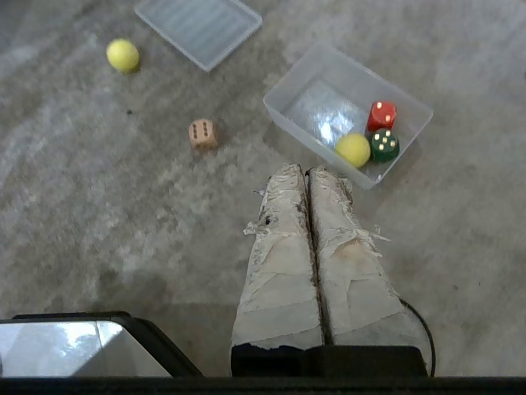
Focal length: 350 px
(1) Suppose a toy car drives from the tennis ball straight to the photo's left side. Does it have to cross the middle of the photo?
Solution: yes
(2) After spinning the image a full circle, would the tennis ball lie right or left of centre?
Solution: right
